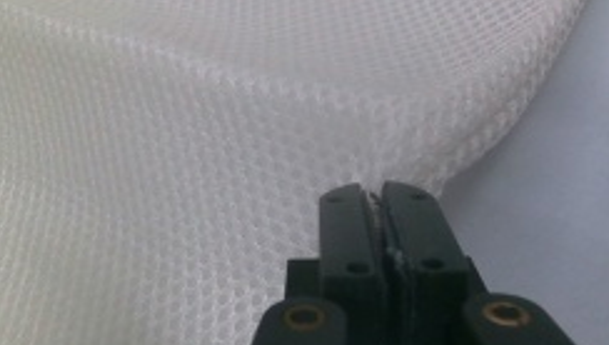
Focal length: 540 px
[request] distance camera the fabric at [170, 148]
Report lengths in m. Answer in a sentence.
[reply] Looking through the camera, the fabric at [170, 148] is about 0.170 meters away.
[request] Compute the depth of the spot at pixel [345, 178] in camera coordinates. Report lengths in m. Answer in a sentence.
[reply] The spot at pixel [345, 178] sits 0.133 meters from the camera.
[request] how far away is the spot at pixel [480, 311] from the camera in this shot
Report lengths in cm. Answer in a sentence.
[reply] The z-distance from the camera to the spot at pixel [480, 311] is 6.8 centimeters.
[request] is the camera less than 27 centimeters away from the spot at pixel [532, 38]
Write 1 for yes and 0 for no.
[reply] 1
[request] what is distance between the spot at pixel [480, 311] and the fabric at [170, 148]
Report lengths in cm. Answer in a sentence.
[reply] Measured point to point, the spot at pixel [480, 311] and the fabric at [170, 148] are 12.3 centimeters apart.
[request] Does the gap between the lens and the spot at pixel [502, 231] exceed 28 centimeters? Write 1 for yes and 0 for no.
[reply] 0
